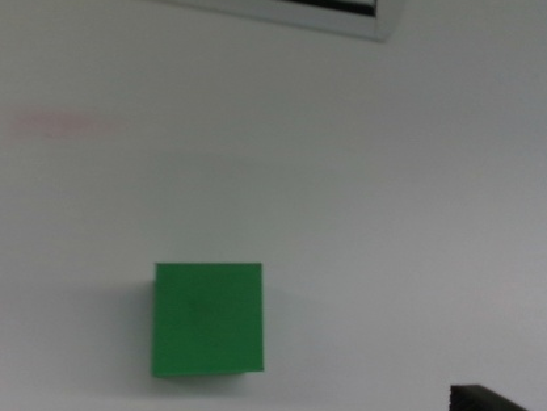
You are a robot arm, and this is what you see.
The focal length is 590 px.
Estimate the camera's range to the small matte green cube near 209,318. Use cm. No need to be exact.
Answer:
25 centimeters.
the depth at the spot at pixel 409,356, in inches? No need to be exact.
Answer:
13 inches.
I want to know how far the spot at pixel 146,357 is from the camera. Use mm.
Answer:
301 millimeters.
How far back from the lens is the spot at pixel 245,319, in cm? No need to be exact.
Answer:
26 centimeters.
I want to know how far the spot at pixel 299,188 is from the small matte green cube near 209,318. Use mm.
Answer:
110 millimeters.
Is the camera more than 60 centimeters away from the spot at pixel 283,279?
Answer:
No.
